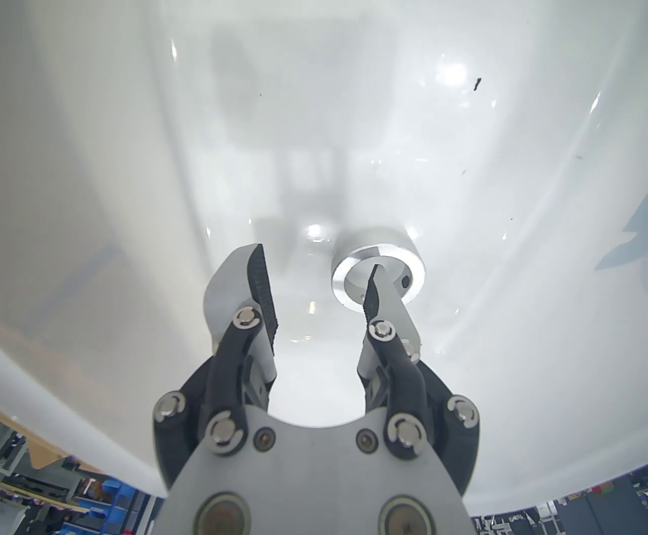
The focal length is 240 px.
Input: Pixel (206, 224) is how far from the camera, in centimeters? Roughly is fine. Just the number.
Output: 13
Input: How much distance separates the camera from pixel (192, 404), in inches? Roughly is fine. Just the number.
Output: 3
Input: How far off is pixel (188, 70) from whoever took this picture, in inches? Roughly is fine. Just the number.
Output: 3
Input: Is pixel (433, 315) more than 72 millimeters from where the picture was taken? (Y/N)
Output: Y
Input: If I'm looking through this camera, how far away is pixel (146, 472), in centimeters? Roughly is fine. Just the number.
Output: 10
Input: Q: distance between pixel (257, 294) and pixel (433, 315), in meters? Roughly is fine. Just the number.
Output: 0.13
